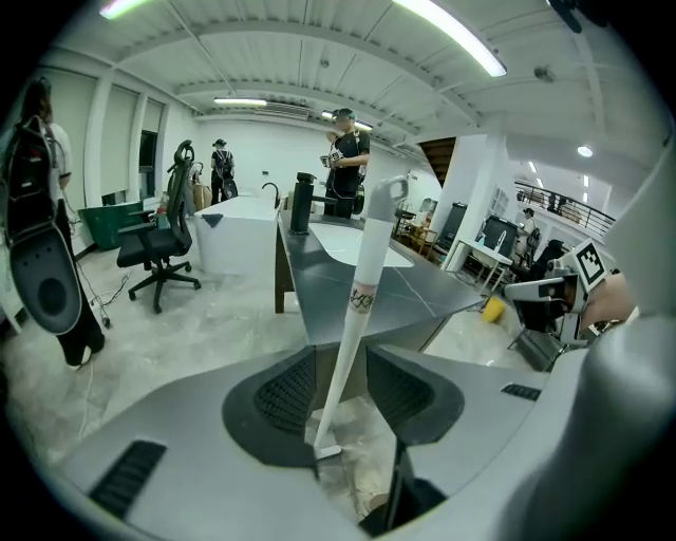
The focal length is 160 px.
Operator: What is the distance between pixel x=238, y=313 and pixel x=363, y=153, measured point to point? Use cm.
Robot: 170.1
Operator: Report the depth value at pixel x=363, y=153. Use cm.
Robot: 126.5
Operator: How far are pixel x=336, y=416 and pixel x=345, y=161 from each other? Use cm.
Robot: 179.7
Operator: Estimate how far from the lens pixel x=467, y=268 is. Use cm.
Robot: 230.6
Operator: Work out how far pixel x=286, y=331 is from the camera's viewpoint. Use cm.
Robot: 101.4
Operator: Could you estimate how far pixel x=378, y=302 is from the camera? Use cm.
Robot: 25.4
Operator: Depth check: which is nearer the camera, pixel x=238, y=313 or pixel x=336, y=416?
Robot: pixel x=336, y=416
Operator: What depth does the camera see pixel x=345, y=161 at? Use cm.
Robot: 125.1
